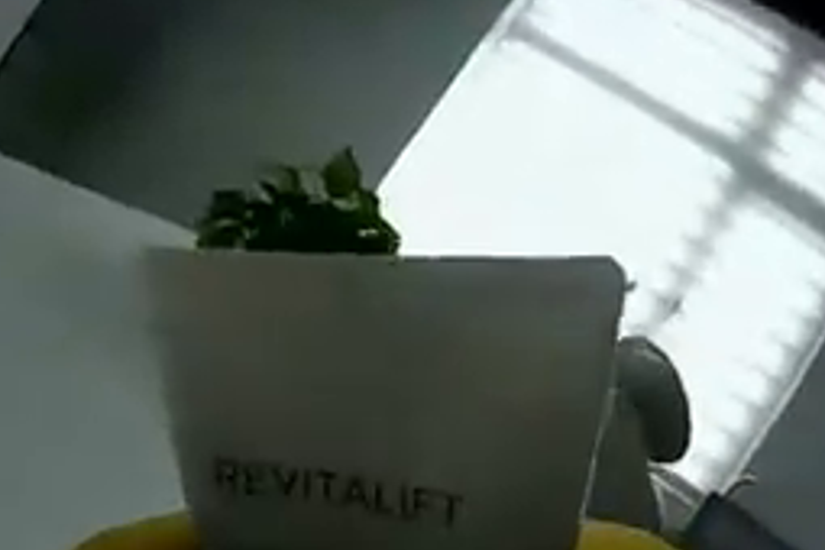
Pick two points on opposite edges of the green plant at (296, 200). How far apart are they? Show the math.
True span ~ 30.6 cm
Endpoints: (208, 200), (380, 200)
Span in the image = 380 - 208 = 172 px
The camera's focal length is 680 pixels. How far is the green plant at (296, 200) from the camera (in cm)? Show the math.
Distance from the camera = focal length * true span / span in the image = 680 * 30.6 / 172 = 121.0 cm
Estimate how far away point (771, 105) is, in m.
2.38
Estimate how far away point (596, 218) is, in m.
2.45
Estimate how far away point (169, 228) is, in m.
1.65
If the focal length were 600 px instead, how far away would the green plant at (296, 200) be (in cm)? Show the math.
Distance from the camera = focal length * true span / span in the image = 600 * 30.6 / 172 = 106.7 cm
